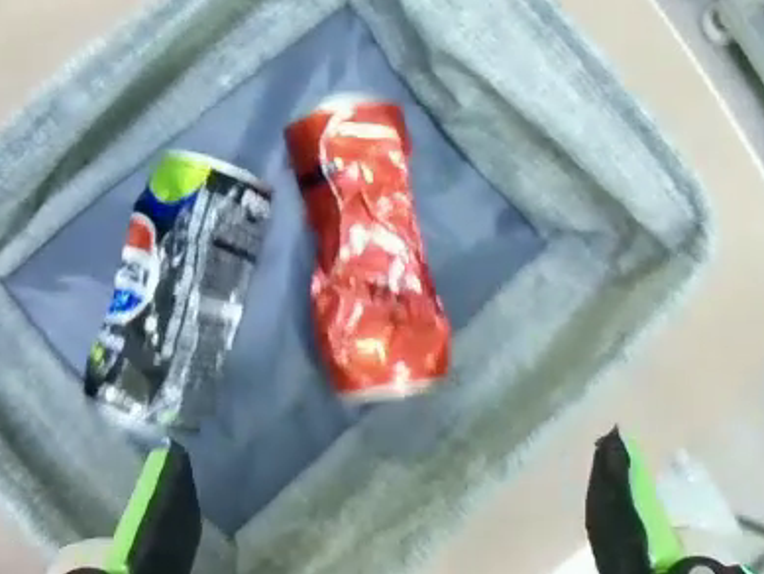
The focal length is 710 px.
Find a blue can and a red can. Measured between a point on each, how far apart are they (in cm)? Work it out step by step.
Blue can: pixel (177, 291), depth ≈ 26.8 cm
Red can: pixel (368, 274), depth ≈ 28.9 cm
Gap in the image plane ≈ 7.4 cm
Depth gap = 28.9 - 26.8 = 2.1 cm
Straight-line distance = sqrt(gap in the image plane^2 + depth gap^2) = sqrt(7.4^2 + 2.1^2) = 7.7 cm
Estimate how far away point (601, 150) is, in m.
0.273
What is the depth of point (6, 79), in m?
0.307
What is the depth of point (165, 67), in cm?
28.1
